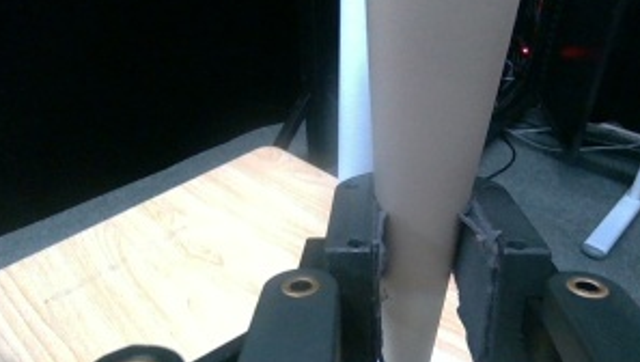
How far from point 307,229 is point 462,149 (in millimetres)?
463

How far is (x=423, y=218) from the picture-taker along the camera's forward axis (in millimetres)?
86

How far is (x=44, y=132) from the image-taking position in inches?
53.46

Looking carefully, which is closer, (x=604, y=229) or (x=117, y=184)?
(x=604, y=229)

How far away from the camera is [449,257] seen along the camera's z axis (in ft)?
0.304

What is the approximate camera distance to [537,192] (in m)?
1.539

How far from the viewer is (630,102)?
5.589 ft

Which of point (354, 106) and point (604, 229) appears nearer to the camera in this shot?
point (354, 106)

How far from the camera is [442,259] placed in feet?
0.304

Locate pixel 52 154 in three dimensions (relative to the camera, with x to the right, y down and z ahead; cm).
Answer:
(-74.5, -7.4, 139.4)

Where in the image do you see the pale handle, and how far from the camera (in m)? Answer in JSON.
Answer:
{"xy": [432, 151], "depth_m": 0.078}

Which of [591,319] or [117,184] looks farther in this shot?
[117,184]

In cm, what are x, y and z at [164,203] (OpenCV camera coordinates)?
(-18.7, 2.8, 59.2)

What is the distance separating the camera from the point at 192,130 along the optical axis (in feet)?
5.459

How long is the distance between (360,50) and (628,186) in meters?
1.764

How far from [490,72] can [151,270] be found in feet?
1.575

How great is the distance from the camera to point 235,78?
1698mm

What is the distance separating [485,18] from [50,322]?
19.40 inches
